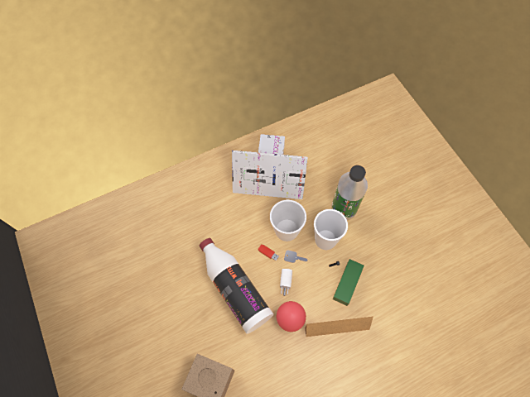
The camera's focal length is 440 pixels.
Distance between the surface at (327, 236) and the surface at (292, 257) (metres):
0.091
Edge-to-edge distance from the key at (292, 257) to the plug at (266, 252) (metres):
0.012
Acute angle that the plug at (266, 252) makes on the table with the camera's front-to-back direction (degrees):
55
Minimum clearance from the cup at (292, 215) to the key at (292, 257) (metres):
0.021
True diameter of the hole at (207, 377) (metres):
0.033
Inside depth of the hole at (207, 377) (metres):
0.005
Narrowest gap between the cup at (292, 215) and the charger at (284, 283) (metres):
0.065
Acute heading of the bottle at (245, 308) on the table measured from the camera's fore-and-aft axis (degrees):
33
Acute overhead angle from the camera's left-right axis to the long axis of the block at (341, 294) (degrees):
64
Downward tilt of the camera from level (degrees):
65
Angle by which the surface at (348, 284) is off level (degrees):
0
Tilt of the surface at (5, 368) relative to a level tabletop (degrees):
90
